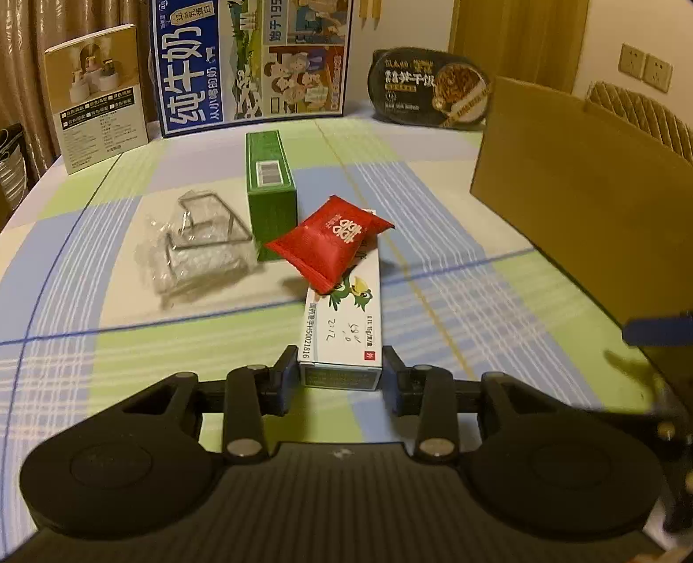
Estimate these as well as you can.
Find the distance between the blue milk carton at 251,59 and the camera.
Depth: 350 mm.
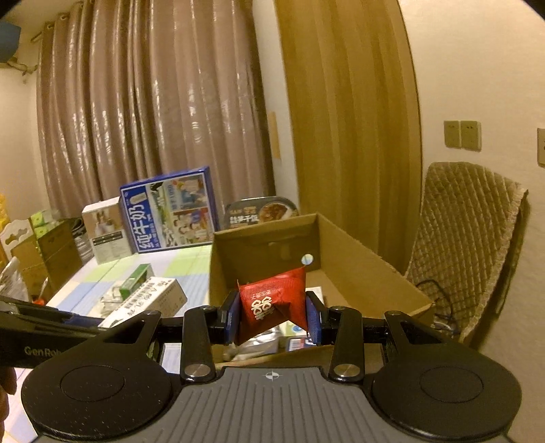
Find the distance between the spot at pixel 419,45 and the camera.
Depth: 599 mm.
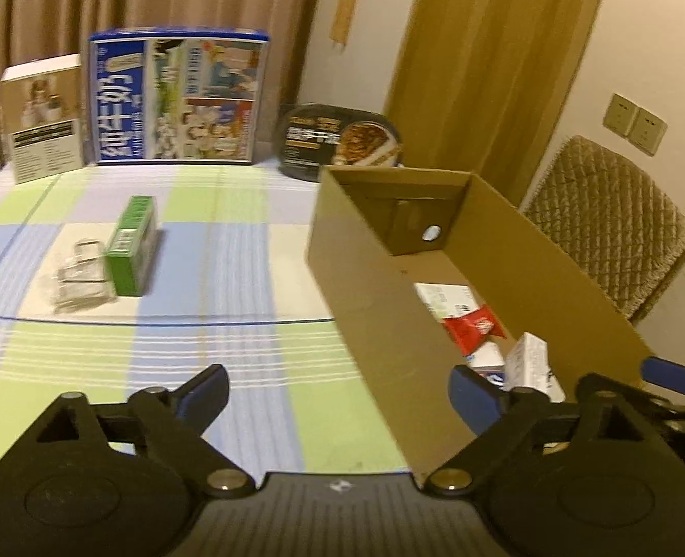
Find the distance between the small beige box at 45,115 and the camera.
Depth: 406 mm.
